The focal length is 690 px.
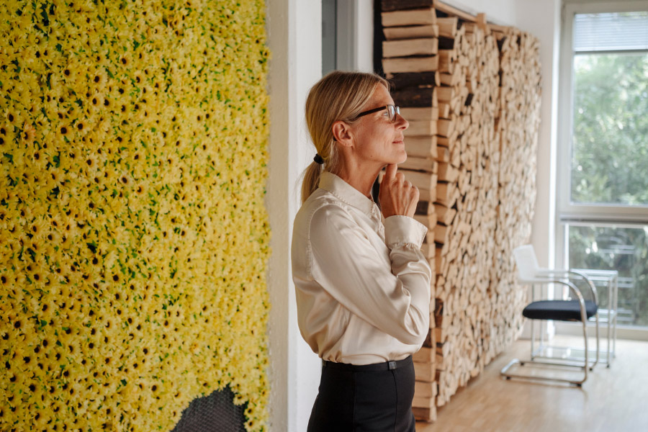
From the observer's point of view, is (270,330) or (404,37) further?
(404,37)

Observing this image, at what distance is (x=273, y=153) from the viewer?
2.66 m

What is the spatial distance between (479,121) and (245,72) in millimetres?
2124

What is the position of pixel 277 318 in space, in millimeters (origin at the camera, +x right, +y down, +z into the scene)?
(-179, 396, 2670)

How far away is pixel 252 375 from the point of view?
2.59 meters

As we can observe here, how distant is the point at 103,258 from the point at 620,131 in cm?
497

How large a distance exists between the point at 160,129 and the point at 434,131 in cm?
178

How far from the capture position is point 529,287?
19.1 feet

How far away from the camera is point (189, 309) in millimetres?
2268

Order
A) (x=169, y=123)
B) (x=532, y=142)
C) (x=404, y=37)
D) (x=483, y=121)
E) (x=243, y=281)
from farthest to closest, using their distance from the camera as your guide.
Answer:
(x=532, y=142) → (x=483, y=121) → (x=404, y=37) → (x=243, y=281) → (x=169, y=123)

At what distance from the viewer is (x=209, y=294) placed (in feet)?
7.72

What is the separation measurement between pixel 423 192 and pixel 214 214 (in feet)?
4.94

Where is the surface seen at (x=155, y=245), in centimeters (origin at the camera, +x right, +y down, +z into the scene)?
(-51, 9, 212)

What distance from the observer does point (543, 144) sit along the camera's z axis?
18.8 ft

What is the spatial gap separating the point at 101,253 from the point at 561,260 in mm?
4830

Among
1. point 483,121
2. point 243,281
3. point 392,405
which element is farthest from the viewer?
point 483,121

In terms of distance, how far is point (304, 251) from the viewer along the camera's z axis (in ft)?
4.71

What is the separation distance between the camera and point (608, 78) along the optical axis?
5785 millimetres

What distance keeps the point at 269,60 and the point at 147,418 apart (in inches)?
53.8

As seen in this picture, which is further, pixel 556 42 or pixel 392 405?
pixel 556 42

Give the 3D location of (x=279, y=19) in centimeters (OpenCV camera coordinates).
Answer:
(-17, -75, 262)

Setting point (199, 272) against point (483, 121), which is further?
point (483, 121)

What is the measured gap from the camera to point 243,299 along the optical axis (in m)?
2.53
